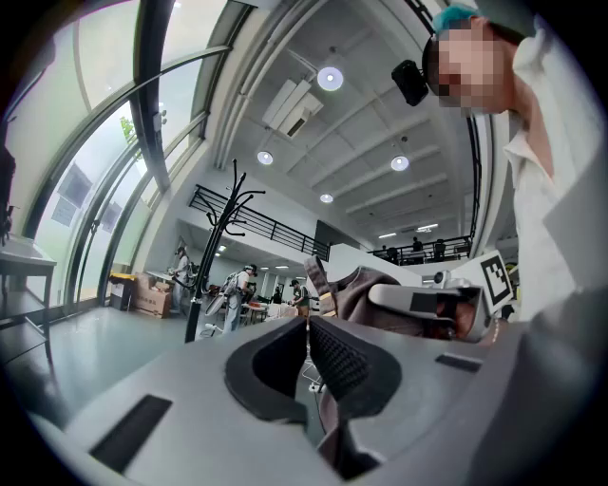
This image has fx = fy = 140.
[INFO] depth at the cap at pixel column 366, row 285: 0.16 meters.
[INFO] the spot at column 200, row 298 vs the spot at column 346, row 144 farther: The spot at column 346, row 144.
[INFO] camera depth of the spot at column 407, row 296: 0.13 meters.
